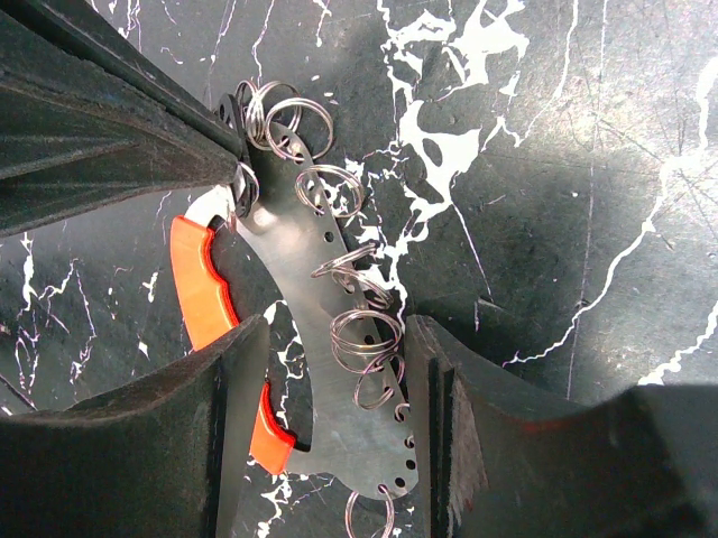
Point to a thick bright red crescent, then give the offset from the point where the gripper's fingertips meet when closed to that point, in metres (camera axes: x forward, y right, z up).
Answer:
[196,286], offset (0.041, -0.062, 0.011)

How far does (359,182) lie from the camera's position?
153mm

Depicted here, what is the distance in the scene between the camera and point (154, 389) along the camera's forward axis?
8.2cm

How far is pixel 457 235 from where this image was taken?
14.2 centimetres

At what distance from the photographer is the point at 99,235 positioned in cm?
21.8

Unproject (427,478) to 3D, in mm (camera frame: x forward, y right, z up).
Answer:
(109, 17, -51)

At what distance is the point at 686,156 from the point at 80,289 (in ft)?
0.87

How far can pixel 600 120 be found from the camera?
0.12m

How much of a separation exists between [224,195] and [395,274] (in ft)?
0.25

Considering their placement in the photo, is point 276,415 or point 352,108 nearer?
point 352,108

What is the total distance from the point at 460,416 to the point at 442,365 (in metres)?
0.02

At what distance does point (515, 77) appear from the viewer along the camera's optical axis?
12.7 centimetres

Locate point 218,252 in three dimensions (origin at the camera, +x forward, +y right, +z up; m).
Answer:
(0.186, -0.060, 0.009)

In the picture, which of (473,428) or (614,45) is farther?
(614,45)

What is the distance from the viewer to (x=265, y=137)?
16.2 centimetres

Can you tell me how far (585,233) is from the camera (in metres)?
0.13

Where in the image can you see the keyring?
[340, 270]

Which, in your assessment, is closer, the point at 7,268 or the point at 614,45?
the point at 614,45

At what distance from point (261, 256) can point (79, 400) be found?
0.17 meters
